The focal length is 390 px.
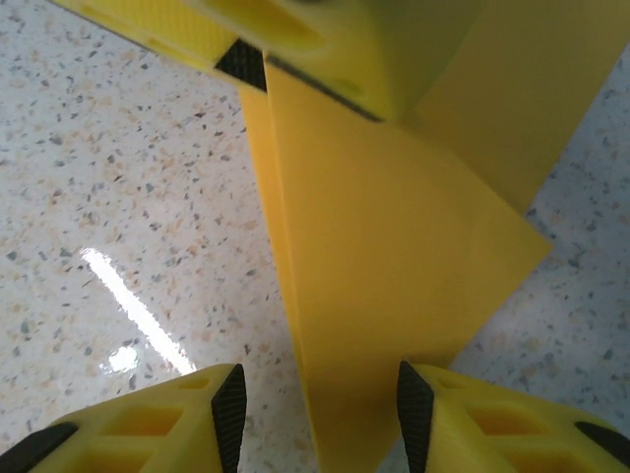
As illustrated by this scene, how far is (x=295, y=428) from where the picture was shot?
10.9 centimetres

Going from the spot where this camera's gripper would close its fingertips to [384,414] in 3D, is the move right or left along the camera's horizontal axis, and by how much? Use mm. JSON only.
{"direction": "right", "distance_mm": 17}

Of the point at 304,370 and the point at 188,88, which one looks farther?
the point at 188,88

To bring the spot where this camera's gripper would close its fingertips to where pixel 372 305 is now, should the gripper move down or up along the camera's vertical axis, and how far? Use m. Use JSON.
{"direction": "up", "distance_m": 0.017}

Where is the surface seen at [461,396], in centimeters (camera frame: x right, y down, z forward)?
(2.7, 2.9, 7.1)

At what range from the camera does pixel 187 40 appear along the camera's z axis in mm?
62

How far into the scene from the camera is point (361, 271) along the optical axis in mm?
101

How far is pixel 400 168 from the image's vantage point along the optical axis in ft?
0.326

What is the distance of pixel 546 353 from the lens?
0.107 m

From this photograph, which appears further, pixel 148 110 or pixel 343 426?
pixel 148 110

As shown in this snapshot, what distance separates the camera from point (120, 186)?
122 millimetres

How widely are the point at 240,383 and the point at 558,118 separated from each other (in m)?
0.116

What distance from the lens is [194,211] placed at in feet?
0.391

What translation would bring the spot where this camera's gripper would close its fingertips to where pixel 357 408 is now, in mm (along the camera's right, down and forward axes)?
(10, 11, 10)

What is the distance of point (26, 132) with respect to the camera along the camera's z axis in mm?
127

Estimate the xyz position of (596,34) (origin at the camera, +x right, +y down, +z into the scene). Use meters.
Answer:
(0.084, -0.062, 0.115)

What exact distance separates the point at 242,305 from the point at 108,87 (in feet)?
0.280

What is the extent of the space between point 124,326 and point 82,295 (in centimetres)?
1.7

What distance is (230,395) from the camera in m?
0.080

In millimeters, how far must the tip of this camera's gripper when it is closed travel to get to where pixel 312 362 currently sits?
8

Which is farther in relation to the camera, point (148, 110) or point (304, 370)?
point (148, 110)

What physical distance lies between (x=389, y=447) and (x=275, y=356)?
1.60 inches

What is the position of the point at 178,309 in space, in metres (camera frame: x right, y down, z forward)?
(-0.042, 0.021, 0.116)

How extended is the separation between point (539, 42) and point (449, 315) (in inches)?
3.42

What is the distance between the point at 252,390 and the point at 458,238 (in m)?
0.072
